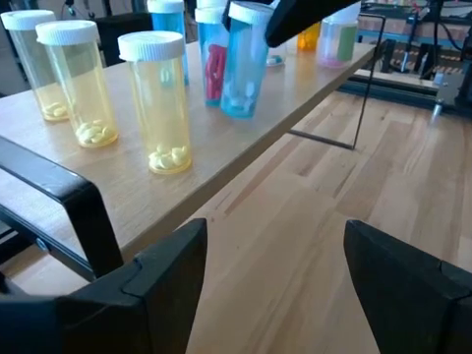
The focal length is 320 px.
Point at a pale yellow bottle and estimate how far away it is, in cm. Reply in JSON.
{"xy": [68, 37], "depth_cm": 14.5}
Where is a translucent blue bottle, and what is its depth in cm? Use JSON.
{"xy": [243, 40], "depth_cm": 18.5}
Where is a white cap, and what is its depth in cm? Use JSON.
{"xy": [22, 20], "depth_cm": 17.1}
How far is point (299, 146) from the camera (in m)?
0.484
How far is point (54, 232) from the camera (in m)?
0.122
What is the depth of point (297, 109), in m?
0.229
